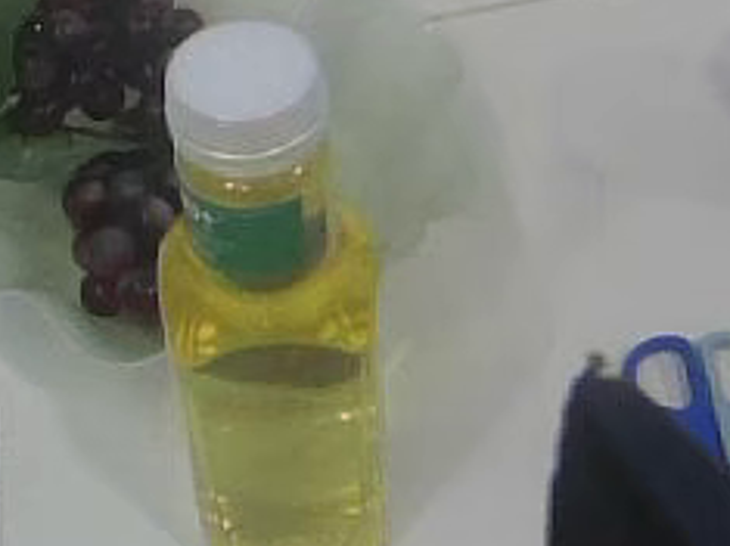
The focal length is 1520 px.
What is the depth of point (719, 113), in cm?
63.1
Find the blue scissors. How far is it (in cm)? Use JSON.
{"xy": [716, 414], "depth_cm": 52.4}
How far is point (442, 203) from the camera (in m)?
0.564
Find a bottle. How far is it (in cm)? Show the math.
Location: (265, 265)
Edge pixels: (163, 306), (377, 300)
Span in pixels = sqrt((377 - 163)**2 + (306 - 300)**2) = 214 px
Physical span ~ 5.8 cm
Distance from the camera = focal length * physical span / span in pixels = 1520 * 5.8 / 214 = 41.2 cm
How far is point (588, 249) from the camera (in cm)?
58.3
